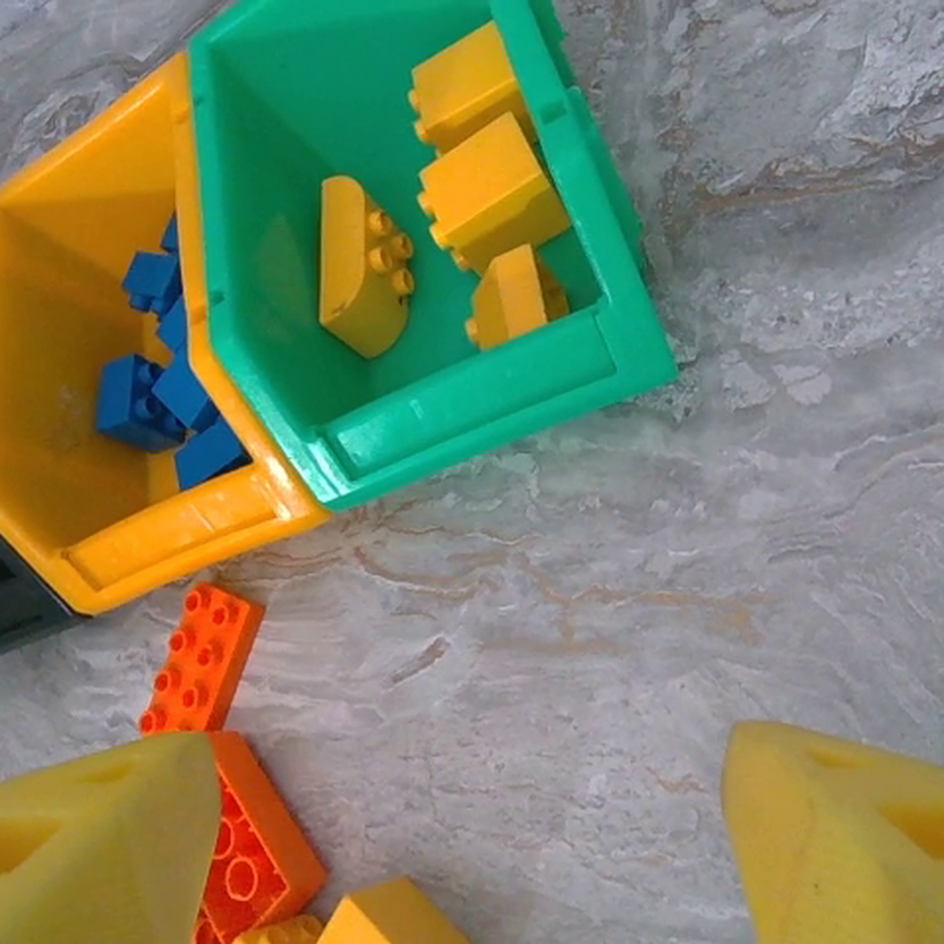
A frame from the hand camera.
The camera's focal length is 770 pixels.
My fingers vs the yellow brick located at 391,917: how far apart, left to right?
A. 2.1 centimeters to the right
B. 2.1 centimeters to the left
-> B
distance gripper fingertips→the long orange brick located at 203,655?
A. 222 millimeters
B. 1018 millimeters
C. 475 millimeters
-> A
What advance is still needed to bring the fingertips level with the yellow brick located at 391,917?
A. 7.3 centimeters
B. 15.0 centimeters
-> A
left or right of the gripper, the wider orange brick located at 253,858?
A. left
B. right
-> A
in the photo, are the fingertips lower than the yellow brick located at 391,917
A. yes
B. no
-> B
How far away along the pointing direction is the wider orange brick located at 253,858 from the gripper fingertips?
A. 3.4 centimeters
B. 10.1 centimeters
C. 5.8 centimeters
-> B
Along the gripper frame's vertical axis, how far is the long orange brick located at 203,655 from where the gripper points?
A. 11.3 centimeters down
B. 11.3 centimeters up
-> A
